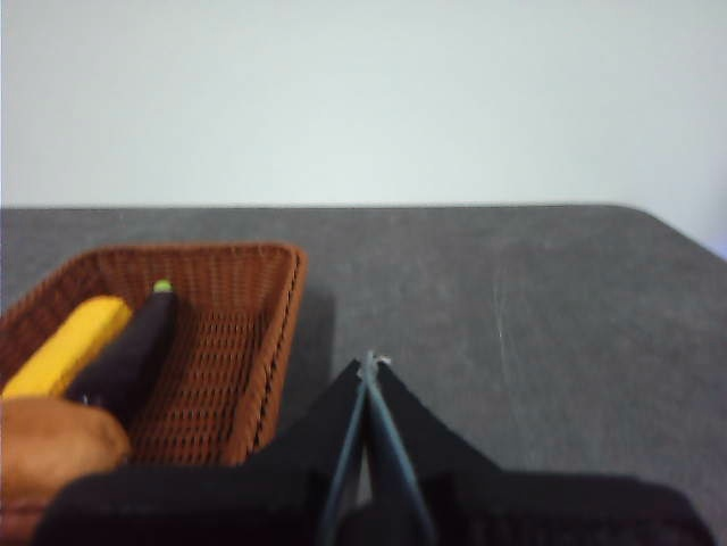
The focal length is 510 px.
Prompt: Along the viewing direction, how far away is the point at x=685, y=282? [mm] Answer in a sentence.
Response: The depth is 523 millimetres.

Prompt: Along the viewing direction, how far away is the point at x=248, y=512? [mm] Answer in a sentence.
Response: The depth is 52 millimetres.

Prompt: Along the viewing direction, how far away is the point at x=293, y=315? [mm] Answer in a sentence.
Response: The depth is 357 millimetres.

